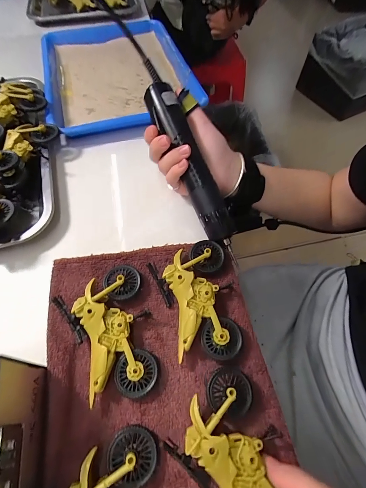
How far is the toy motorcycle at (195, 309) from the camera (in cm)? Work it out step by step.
Endpoints: (181, 248), (219, 361)
True size ≈ 11.8 cm
Size in the image = sqrt((219 - 181)^2 + (361 - 248)^2) = 119 px
Focal length ≈ 260 px
Distance = focal length * true size / size in the image = 260 * 11.8 / 119 = 25.8 cm
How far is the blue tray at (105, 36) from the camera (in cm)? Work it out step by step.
Endpoints: (46, 120), (206, 93)
True size ≈ 30.3 cm
Size in the image = sqrt((206 - 46)^2 + (120 - 93)^2) = 162 px
Distance = focal length * true size / size in the image = 260 * 30.3 / 162 = 48.6 cm
